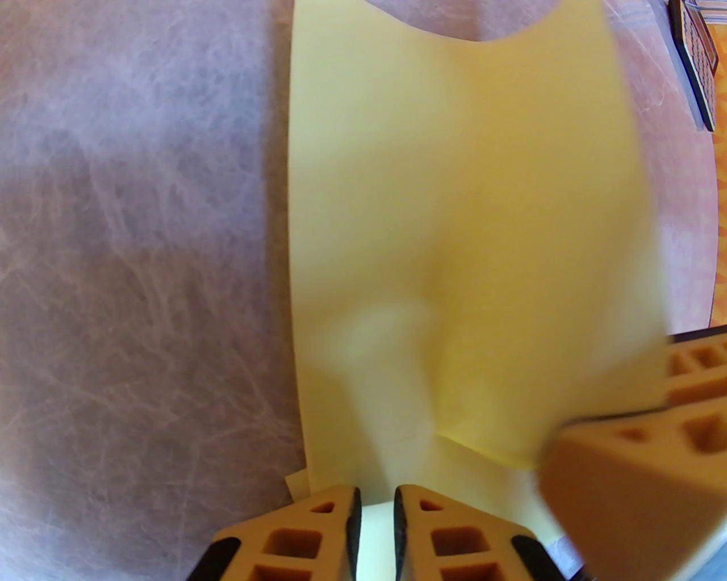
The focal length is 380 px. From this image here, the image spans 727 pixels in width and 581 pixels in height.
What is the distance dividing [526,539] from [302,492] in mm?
53

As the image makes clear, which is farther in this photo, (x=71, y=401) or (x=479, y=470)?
(x=479, y=470)

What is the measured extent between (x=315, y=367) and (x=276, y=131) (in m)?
0.049

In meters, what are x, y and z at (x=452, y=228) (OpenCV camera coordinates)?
(0.021, -0.018, 0.088)

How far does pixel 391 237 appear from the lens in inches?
3.20

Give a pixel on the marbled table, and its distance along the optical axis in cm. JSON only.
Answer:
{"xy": [114, 226], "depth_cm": 5.6}

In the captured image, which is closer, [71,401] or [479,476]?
[71,401]

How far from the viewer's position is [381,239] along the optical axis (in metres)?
0.080

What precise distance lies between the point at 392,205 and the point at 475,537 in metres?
0.073

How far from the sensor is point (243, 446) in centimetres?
7.5

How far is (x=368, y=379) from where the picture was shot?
0.086 m

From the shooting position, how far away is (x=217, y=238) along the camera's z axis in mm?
66

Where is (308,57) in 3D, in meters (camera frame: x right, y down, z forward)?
(-0.011, -0.051, 0.065)

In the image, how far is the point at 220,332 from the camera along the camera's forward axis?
0.069 meters

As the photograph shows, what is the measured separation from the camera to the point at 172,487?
0.068 meters

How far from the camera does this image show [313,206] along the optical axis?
7.3cm

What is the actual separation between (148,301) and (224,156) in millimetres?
30
